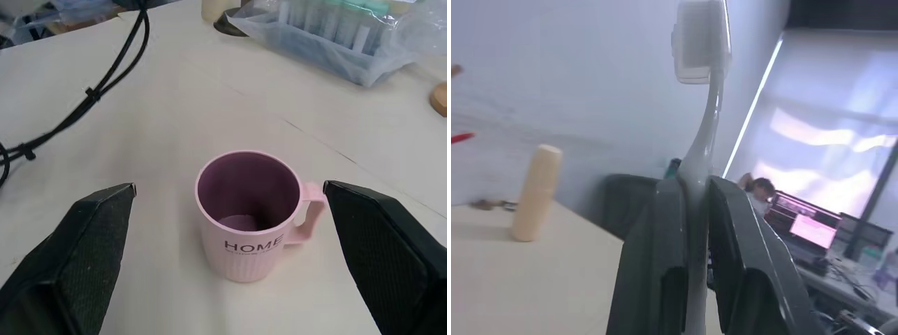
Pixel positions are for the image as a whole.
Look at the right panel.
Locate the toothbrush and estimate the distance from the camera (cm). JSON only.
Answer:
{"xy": [712, 108], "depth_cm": 11.3}

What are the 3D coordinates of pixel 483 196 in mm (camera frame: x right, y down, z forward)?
(-426, 62, 607)

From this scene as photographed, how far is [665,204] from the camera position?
2.96 inches

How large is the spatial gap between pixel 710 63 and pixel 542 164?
0.470 metres

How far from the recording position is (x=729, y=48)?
12.2 cm

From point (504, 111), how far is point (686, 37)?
64.1 centimetres

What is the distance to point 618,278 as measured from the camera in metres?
0.064

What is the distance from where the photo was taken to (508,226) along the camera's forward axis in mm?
547

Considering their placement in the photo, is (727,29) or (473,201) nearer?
(727,29)

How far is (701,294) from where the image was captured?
0.093 m

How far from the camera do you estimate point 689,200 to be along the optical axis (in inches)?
3.46

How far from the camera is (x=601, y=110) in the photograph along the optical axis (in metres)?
0.881

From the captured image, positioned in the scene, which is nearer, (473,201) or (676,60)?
(676,60)

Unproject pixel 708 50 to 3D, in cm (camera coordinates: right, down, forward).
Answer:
(1.6, -5.6, 13.1)

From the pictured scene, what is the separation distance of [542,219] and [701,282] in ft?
1.727

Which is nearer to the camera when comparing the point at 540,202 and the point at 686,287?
the point at 686,287

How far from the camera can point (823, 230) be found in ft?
4.747
